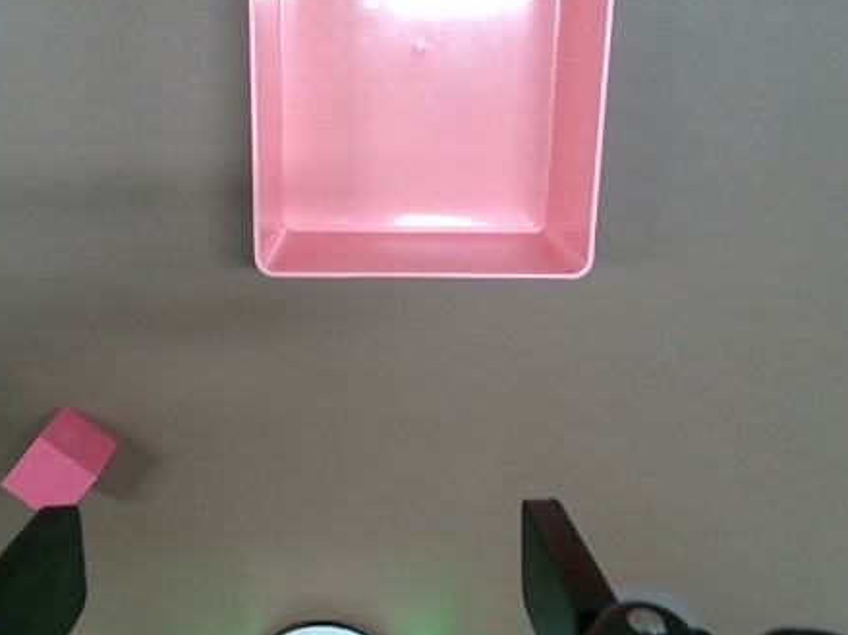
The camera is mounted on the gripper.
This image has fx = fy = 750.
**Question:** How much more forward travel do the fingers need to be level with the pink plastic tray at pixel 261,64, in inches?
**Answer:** 15.0 in

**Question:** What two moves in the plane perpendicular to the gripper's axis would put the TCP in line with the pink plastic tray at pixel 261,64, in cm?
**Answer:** 4.9 cm left, 14.0 cm up

